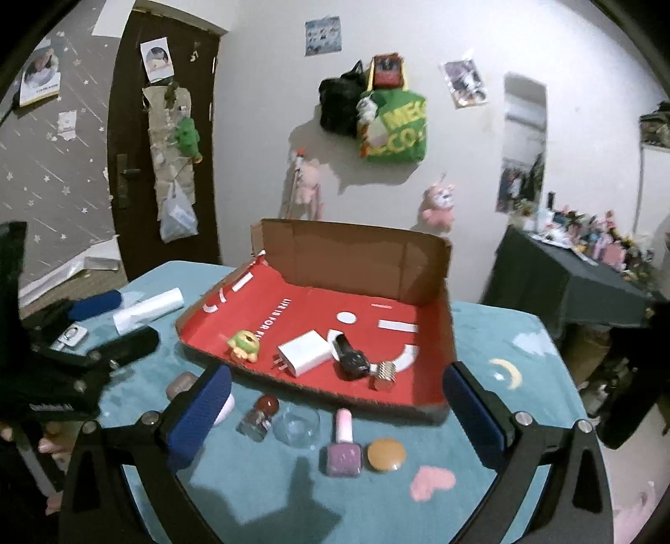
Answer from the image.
What's the camera depth reading for the surface at (275,402)? In cm, please.
Answer: 25.7 cm.
How much distance separates the camera from the surface at (477,283)? In cm, please.
Answer: 139.6 cm.
closest to cam between the surface at (347,303) and the surface at (421,458)?
Answer: The surface at (421,458).
Farther one, the surface at (411,195) or the surface at (422,154)?
Answer: The surface at (411,195).
How far away from the viewer does the surface at (233,296) sit? In cm, please.
Answer: 42.2 cm.
